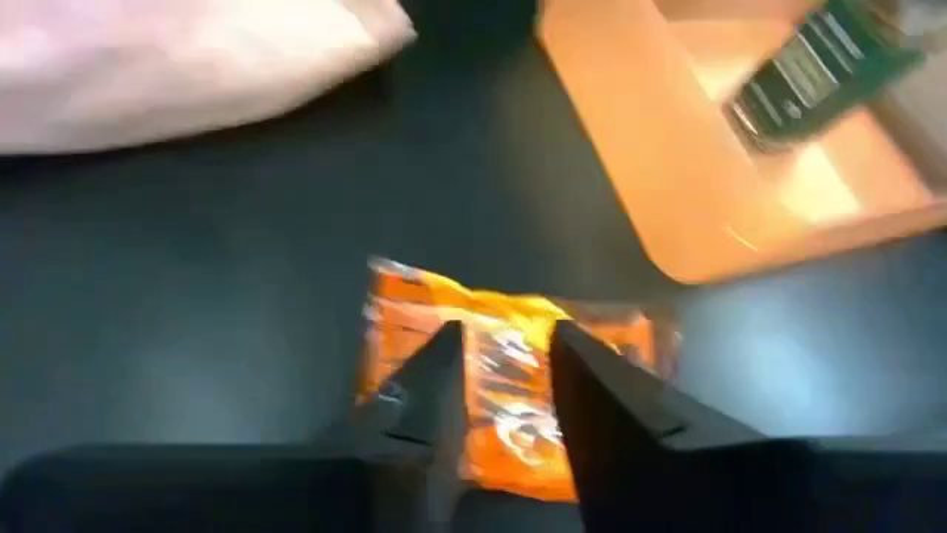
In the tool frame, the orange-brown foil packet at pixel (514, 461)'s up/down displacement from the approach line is five centimetres down.
